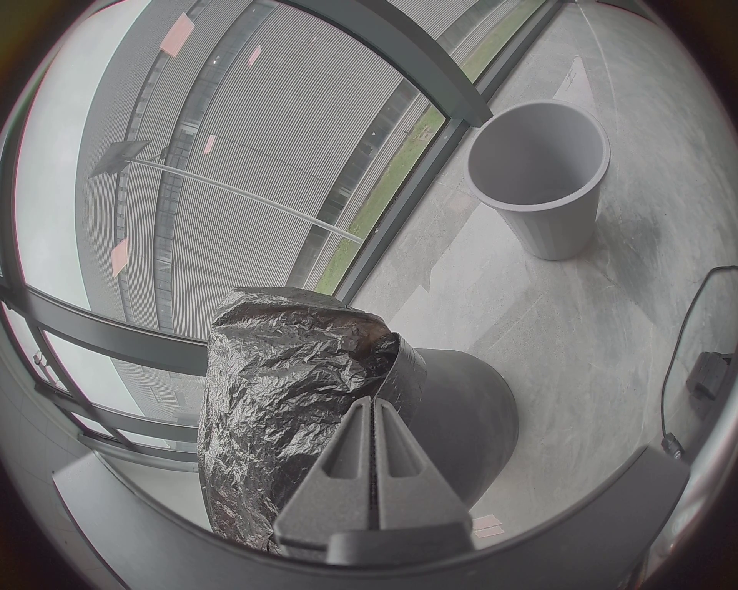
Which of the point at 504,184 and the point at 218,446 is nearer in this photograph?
the point at 218,446

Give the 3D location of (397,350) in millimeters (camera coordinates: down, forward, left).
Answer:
(32, 114, -17)

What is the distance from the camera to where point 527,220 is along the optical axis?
0.724 ft

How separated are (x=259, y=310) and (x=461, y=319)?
1.555ft

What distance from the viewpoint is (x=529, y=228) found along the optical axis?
0.247 m

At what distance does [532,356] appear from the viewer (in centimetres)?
33.3

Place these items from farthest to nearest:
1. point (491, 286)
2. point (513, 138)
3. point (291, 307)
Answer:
point (491, 286) → point (513, 138) → point (291, 307)

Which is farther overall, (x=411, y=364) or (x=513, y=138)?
(x=513, y=138)

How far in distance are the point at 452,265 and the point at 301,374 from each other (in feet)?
1.754

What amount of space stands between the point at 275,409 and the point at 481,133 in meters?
0.459

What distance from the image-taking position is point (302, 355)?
0.107m

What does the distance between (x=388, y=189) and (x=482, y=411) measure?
2.501 feet

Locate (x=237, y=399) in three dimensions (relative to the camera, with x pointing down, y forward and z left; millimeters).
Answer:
(60, 96, 77)

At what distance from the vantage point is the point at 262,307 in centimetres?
14.1

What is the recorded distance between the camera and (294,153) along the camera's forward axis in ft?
1.697

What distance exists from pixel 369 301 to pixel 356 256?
208 mm

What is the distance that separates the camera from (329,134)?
1.697 ft

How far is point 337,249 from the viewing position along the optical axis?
2.641ft

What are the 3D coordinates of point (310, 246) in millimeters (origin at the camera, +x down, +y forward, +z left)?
(-193, 750, 228)

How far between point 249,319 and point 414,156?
0.812 metres

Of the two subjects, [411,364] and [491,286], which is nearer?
[411,364]

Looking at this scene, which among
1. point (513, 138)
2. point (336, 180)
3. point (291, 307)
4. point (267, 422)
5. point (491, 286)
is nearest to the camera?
point (267, 422)

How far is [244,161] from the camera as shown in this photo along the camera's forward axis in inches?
18.73
